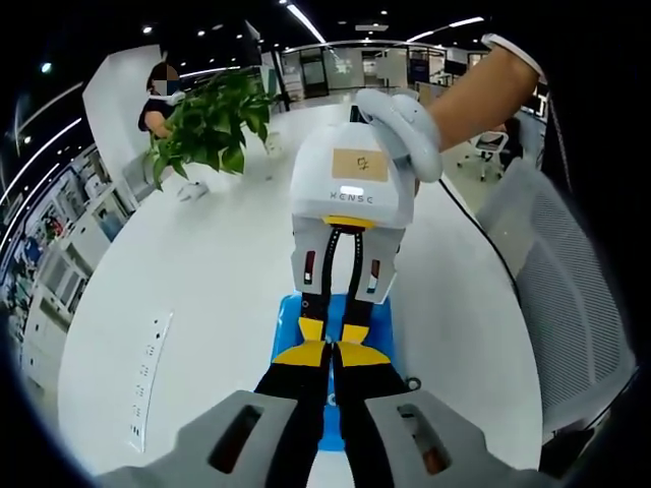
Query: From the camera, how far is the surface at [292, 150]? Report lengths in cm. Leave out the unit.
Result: 70.9
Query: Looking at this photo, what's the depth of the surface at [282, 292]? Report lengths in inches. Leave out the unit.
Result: 12.1
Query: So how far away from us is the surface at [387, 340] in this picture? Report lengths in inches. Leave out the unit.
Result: 7.7
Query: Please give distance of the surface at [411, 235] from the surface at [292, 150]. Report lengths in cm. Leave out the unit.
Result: 55.1
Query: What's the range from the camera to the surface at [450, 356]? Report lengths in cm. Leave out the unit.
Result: 20.5
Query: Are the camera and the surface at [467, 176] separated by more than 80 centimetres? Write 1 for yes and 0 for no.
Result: 1
